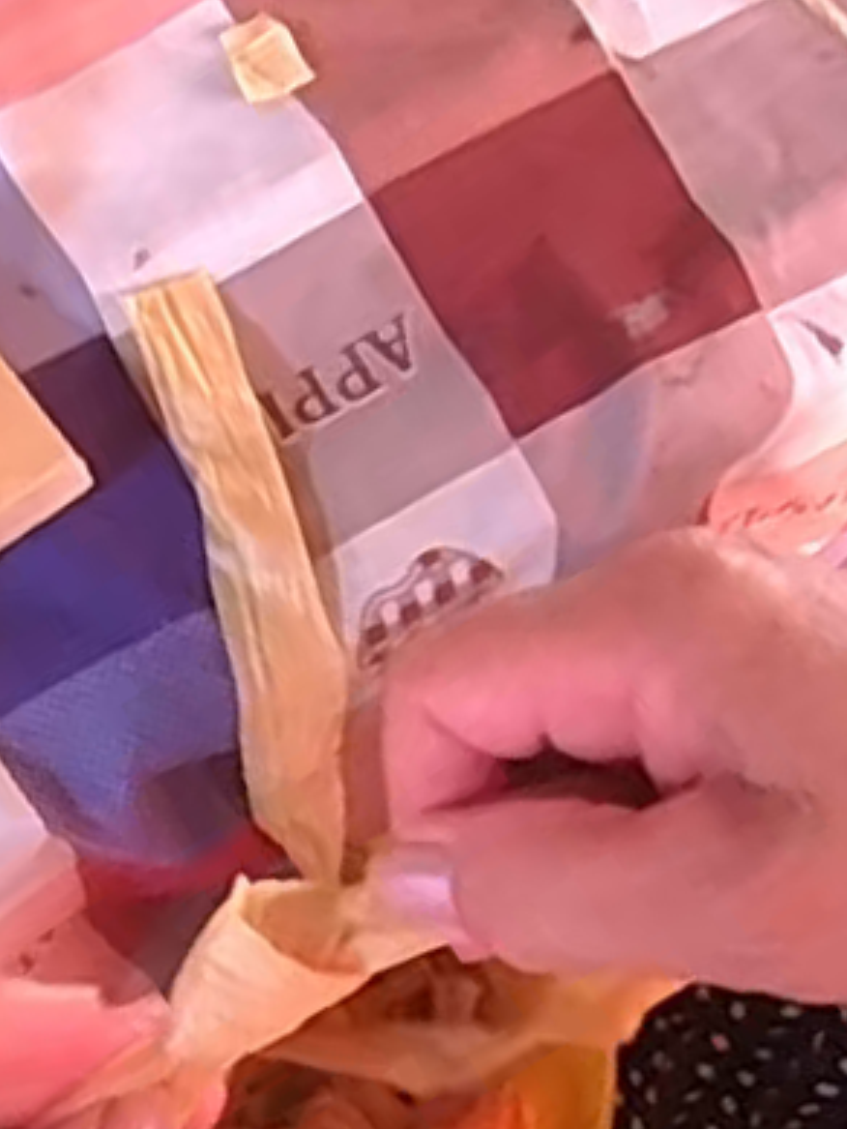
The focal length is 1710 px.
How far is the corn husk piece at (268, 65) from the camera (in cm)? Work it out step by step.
Endpoints: (246, 20), (287, 101)
Physical size ≈ 2.4 cm
Size in pixels = √((287 − 246)² + (101 − 20)²) = 91 px
Depth = focal length × physical size ÷ size in pixels = 1710 × 2.4 ÷ 91 = 45.1 cm
